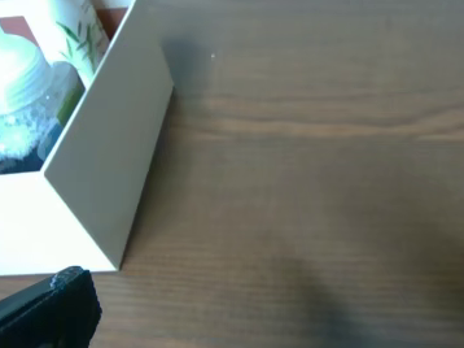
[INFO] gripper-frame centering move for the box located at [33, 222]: 13.4 centimeters to the left / 5.1 centimeters down
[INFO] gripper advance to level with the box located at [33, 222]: 10.9 centimeters
